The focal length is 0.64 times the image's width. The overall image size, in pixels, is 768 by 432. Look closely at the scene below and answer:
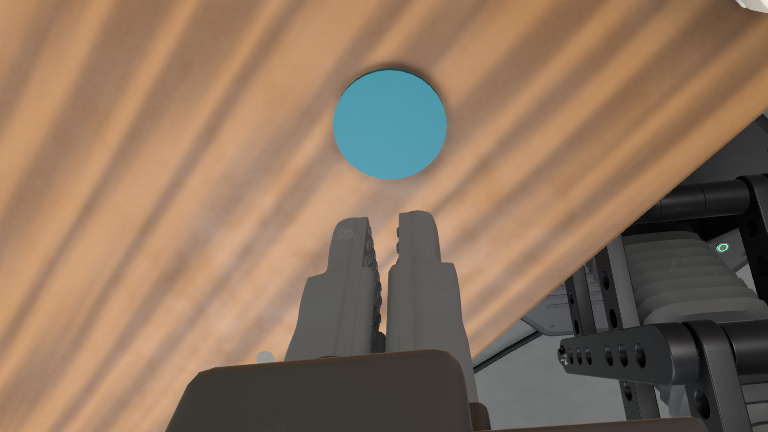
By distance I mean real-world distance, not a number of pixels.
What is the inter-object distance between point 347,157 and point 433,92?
58mm

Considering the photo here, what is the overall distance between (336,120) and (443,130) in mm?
57

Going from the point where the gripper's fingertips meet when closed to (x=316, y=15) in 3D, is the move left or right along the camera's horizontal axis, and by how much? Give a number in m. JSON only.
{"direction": "left", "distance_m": 0.035}

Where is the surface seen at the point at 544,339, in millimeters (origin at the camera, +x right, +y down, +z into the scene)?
(423, 326, 1311)

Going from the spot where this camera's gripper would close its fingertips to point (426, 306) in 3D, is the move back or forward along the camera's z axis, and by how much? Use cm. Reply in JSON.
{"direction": "back", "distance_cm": 4.9}

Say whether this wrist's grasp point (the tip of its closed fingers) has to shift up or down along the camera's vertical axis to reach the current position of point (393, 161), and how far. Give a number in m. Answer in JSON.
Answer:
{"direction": "up", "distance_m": 0.041}

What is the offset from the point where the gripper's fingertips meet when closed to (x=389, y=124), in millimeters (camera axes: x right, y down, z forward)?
(1, -60, 104)

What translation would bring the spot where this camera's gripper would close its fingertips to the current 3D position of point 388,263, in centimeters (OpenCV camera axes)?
(0.1, 1.8, 15.3)

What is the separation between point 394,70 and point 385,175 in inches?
2.27

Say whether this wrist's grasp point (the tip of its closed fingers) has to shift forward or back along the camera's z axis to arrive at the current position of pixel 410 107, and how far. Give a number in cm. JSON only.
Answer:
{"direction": "forward", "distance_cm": 9.9}

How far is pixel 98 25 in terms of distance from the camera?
247 mm

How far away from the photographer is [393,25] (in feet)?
0.80

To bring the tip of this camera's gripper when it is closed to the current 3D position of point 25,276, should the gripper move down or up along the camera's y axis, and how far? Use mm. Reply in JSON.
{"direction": "down", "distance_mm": 28}

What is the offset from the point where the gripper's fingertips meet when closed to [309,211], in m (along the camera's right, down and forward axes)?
(-0.046, -0.014, 0.137)

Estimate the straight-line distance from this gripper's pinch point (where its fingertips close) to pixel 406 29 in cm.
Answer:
13.4

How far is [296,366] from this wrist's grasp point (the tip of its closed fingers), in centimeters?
10.3

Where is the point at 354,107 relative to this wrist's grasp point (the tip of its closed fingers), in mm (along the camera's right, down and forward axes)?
(-17, -68, 100)

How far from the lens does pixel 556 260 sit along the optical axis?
306 millimetres

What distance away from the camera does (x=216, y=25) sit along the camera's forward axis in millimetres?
245

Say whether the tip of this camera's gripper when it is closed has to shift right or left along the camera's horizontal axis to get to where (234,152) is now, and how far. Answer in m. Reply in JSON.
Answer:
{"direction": "left", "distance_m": 0.085}
